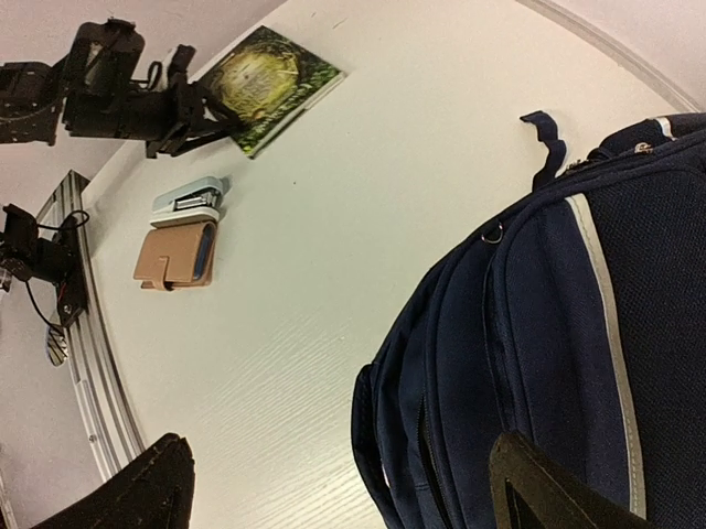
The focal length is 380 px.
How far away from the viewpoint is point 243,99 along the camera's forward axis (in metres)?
0.473

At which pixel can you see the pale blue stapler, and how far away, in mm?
(190, 198), 421 mm

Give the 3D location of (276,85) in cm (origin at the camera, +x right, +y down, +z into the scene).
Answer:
(-9.1, -23.8, 45.9)

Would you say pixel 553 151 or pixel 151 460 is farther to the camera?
pixel 553 151

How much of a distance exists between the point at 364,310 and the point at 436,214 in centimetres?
10.7

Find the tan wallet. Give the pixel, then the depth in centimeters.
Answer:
[177, 259], 39.8 centimeters

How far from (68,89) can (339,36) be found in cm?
34.7

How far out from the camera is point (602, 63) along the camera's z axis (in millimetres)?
314

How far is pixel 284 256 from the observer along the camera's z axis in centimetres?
37.7

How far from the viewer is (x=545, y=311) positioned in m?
0.149

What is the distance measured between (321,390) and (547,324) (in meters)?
0.224

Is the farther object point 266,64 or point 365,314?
point 266,64

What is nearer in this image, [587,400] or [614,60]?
[587,400]

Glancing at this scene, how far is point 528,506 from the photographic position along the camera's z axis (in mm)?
70

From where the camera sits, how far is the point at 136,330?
1.403 feet

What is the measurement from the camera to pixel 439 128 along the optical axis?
35.8cm

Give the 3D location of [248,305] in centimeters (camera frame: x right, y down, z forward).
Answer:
(-9.7, 4.1, 37.5)

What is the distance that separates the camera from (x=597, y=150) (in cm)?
24.9

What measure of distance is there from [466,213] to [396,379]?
16.9 centimetres
